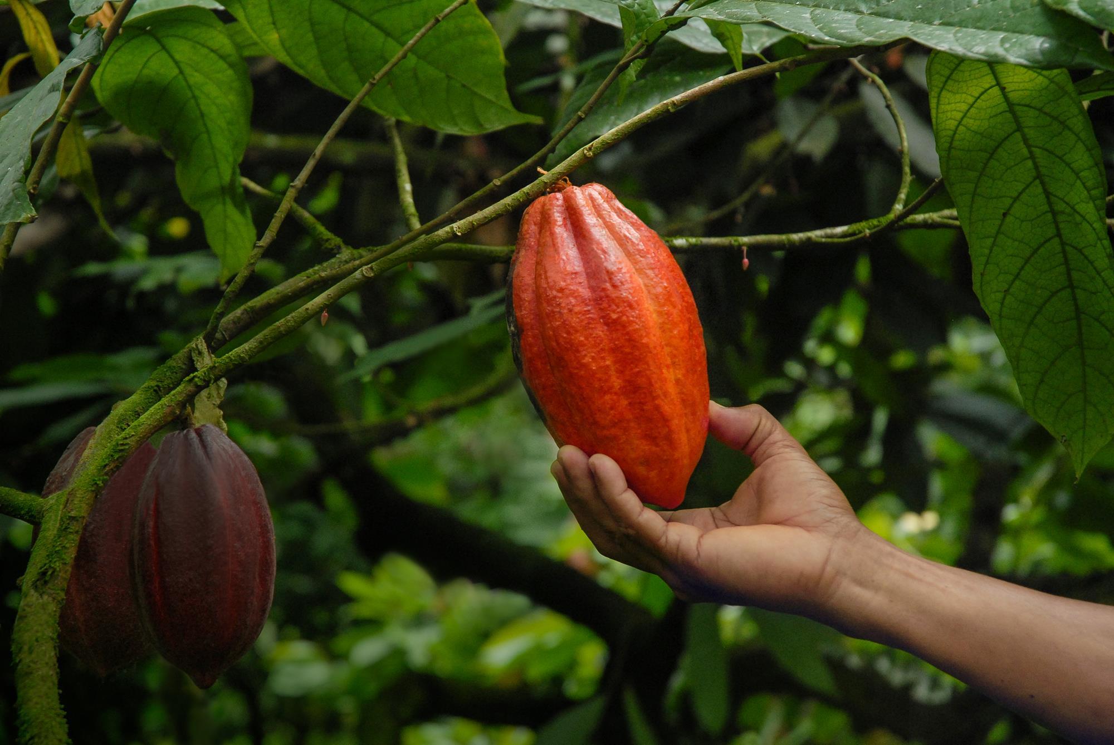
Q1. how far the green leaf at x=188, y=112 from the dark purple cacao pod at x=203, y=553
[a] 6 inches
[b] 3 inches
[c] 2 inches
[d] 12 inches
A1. [d] 12 inches

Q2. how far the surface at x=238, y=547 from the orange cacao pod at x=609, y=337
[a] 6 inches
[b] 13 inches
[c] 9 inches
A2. [c] 9 inches

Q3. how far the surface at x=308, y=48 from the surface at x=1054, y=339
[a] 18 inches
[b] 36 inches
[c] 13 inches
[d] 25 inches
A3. [a] 18 inches

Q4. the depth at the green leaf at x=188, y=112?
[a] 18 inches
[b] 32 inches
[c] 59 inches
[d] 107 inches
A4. [b] 32 inches

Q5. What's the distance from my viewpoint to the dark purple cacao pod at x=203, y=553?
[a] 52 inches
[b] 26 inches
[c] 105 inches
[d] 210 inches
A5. [b] 26 inches

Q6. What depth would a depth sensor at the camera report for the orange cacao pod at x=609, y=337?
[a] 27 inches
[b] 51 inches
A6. [a] 27 inches

